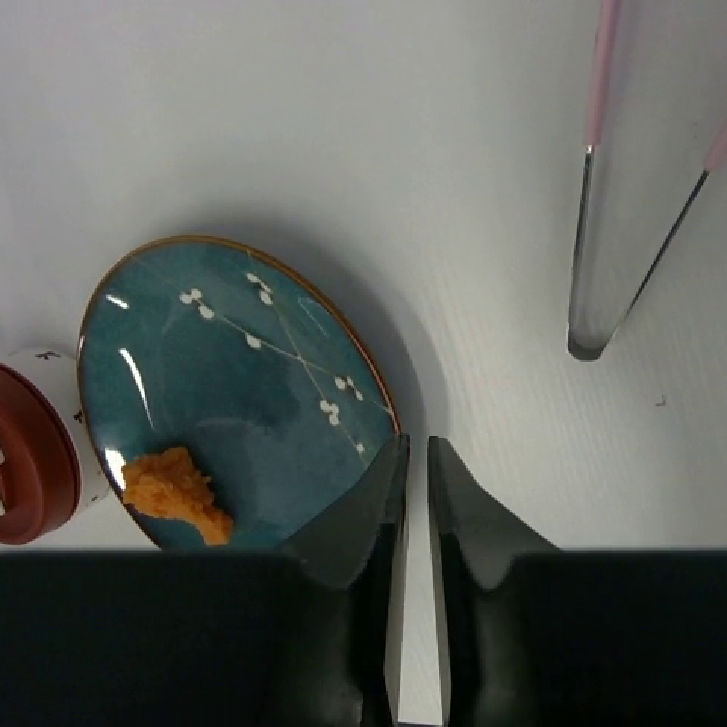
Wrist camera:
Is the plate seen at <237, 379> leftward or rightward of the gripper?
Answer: Left.
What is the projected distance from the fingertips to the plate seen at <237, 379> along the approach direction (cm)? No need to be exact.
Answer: Approx. 13 centimeters.
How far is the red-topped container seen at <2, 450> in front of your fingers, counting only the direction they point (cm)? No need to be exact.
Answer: Approx. 10 centimeters.
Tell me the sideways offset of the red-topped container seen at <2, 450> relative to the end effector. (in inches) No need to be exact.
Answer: Left 10 inches.
